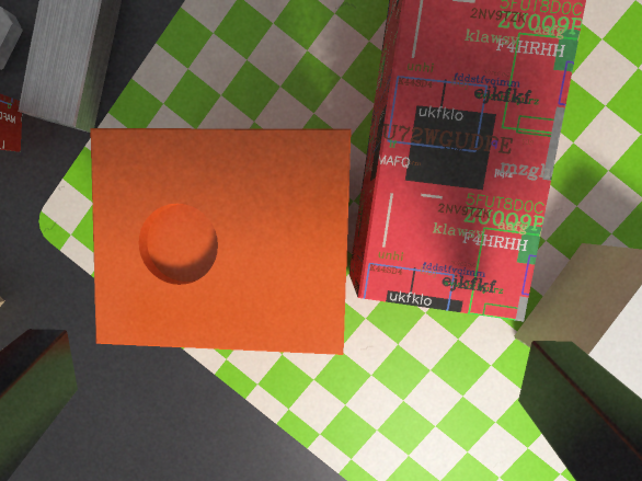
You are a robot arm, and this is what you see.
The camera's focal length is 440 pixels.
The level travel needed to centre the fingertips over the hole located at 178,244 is 1.8 in.
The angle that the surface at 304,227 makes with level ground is 0 deg.
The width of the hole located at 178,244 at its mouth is 0.9 in.
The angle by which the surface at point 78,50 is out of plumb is 90 deg.
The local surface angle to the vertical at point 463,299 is 90 deg.
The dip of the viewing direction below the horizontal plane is 87 deg.
